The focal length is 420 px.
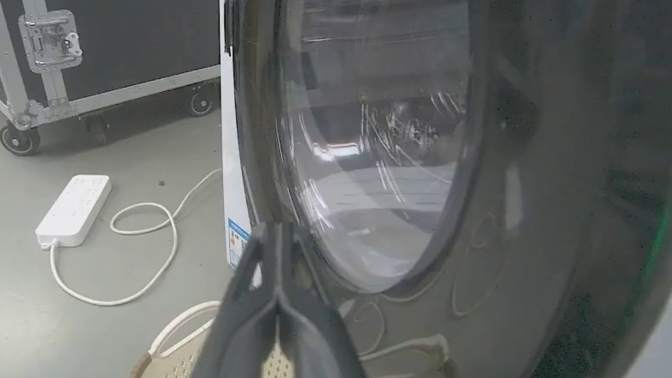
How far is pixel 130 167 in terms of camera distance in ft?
3.564

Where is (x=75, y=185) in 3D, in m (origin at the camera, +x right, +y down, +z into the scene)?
(-0.631, -0.010, 0.937)

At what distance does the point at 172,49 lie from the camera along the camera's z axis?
1.165 m

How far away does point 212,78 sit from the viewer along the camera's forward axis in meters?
1.325

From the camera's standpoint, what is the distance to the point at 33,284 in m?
0.698

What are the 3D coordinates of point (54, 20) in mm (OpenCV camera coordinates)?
(-642, -391, 886)

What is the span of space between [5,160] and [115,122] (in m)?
0.356

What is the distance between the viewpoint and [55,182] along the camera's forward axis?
3.243 feet

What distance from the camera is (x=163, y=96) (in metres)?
1.447

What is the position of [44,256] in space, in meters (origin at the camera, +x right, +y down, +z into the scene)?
(-0.589, 0.135, 0.763)

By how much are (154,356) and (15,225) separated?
63.1cm

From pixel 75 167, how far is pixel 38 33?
13.93 inches

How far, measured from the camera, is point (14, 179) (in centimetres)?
98.0

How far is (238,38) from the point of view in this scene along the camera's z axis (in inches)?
18.49

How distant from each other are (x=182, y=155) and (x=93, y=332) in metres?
0.640

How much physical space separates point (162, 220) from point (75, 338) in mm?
336

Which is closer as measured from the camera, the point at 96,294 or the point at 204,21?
the point at 96,294

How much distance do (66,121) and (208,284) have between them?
93.1 centimetres

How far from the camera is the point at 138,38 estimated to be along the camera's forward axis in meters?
1.071
